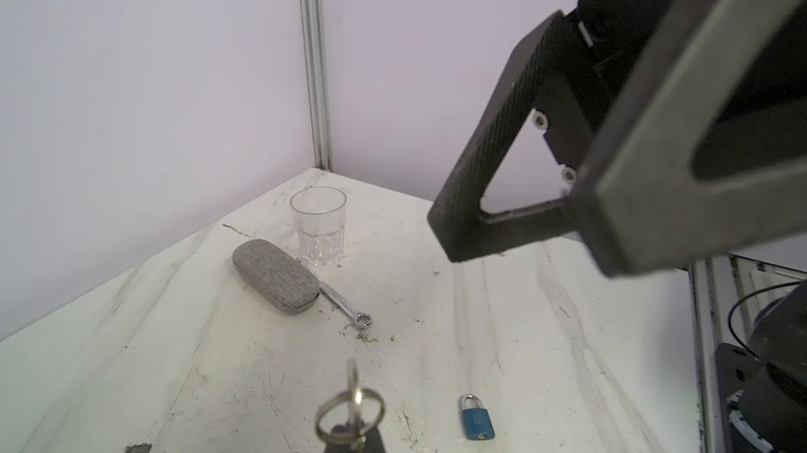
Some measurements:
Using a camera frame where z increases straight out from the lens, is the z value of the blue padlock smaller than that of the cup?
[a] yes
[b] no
[a] yes
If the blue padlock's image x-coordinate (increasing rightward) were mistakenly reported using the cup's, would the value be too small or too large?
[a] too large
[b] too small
[b] too small
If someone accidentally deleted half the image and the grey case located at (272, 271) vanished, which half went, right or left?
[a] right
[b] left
[b] left
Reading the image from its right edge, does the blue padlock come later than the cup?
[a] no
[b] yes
[a] no
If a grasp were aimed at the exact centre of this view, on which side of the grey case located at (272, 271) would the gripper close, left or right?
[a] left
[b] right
[b] right
